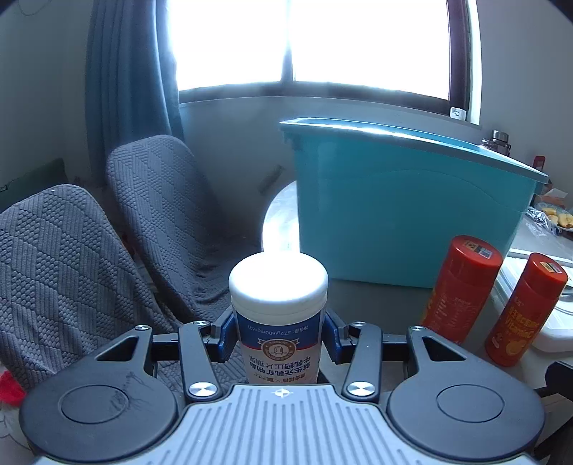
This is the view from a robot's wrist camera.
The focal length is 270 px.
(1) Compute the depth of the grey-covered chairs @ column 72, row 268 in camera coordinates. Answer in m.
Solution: The grey-covered chairs @ column 72, row 268 sits about 0.411 metres away.
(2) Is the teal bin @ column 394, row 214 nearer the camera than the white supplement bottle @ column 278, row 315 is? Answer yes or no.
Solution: no
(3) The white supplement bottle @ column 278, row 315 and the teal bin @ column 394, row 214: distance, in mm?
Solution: I'd say 195 millimetres.
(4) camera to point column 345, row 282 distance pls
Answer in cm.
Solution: Approximately 32.0 centimetres.
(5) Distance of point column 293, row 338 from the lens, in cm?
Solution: Roughly 11.5 centimetres.
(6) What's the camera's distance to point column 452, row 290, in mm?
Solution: 185 millimetres.
